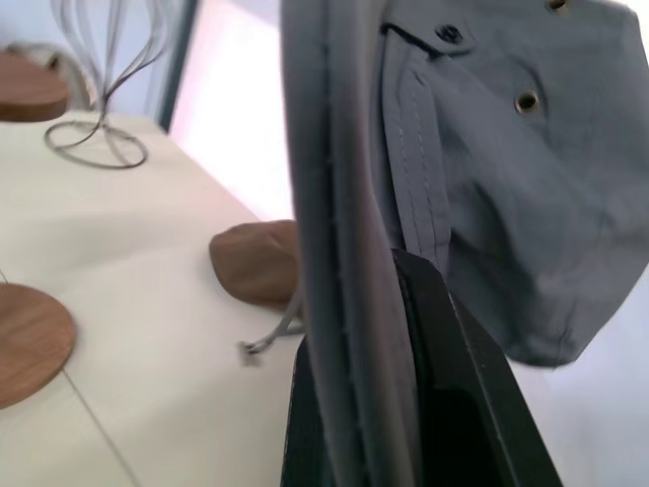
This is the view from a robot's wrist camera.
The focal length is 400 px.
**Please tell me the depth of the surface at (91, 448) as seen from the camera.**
0.311 meters

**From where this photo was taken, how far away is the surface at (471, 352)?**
0.063 meters

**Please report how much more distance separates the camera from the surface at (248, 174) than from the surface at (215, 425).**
0.390 meters

